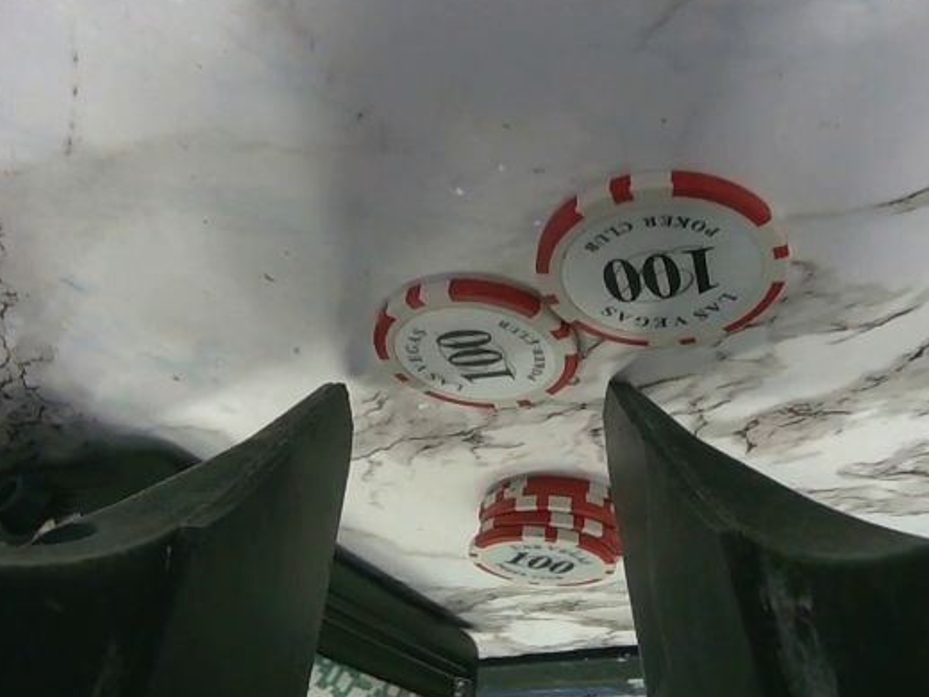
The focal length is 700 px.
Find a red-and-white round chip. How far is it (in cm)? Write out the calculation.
Location: (663, 258)
Edge pixels: (536, 259), (786, 259)
Apparent span = 786 - 536 = 250 px
True span ≈ 4.0 cm
Distance = focal length · true span / apparent span = 700 · 4.0 / 250 = 11.2 cm
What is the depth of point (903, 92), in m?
0.086
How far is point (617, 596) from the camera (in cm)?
26.3
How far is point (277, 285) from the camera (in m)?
0.131
